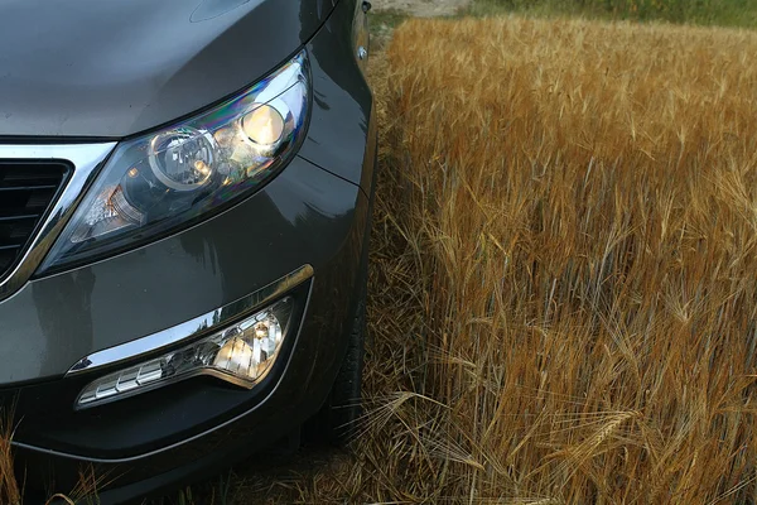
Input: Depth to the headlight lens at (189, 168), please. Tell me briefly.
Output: 2.00 m, roughly.
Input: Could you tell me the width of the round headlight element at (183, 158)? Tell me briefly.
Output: About 0.13 m.
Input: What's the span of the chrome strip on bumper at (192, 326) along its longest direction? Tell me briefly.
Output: Around 0.48 m, longest side.
